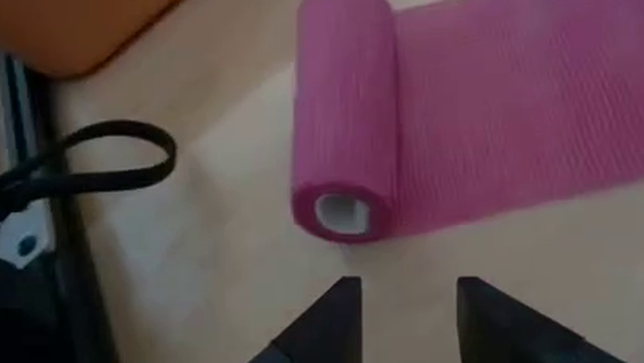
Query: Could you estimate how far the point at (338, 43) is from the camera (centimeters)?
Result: The depth is 19.9cm.
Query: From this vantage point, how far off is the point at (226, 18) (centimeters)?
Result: 30.8cm.
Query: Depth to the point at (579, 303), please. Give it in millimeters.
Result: 139mm, roughly.
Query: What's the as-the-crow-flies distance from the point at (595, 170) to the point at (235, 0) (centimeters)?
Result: Somewhere around 23.3cm.
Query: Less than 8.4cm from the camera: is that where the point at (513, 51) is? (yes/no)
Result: no
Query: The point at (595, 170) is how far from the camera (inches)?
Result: Roughly 6.2in.
